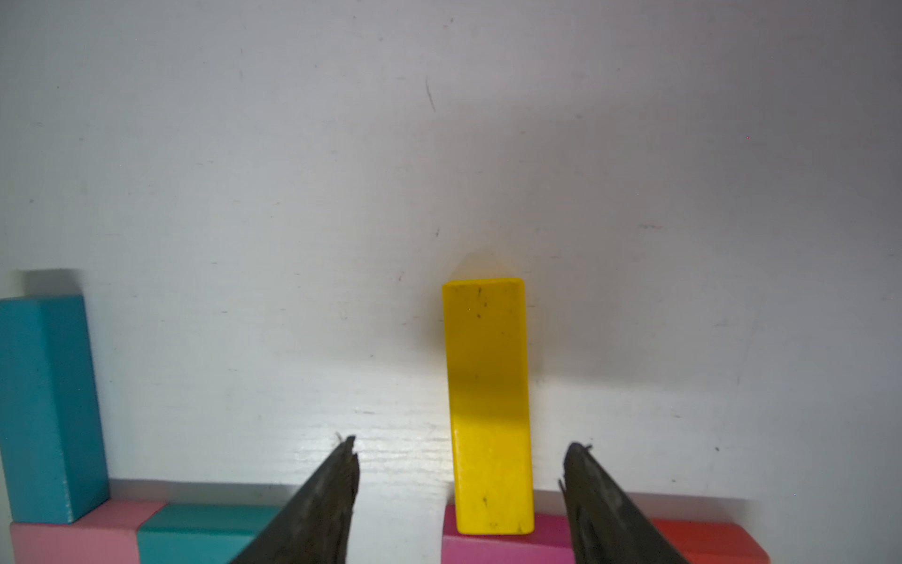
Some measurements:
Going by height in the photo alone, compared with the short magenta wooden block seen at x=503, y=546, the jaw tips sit higher.
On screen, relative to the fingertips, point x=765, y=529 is lower.
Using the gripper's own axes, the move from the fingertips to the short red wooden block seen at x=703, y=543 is 0.093m to the right, 0.051m down and 0.006m forward.
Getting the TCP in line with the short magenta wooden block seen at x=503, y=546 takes 0.016m to the right and 0.053m down.
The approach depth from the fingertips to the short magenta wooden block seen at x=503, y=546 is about 0.005m.
